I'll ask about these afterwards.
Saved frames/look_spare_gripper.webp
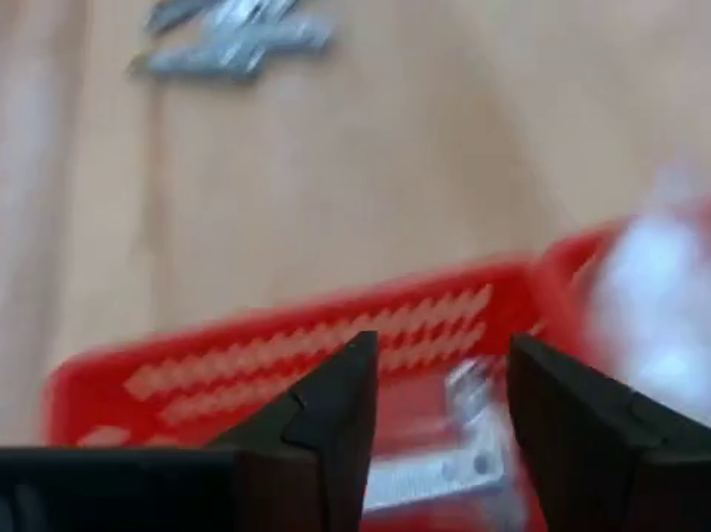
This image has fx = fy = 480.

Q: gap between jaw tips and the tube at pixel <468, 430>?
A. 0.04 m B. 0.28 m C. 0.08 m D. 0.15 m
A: C.
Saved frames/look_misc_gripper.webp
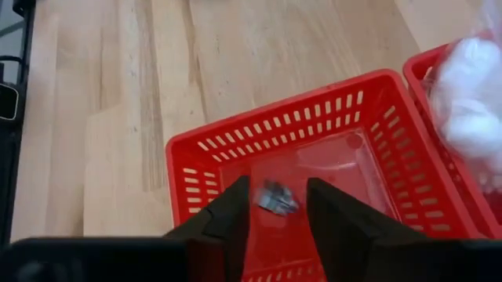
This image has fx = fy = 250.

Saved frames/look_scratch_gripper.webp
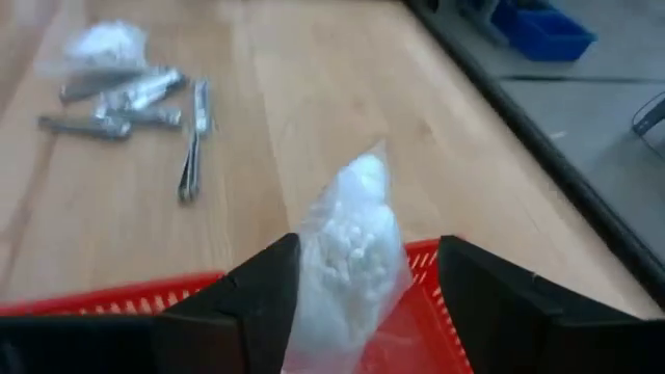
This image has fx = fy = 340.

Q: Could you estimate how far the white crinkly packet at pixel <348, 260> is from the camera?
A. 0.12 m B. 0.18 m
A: A.
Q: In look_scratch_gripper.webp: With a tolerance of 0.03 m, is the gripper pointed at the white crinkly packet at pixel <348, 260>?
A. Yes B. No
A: A.
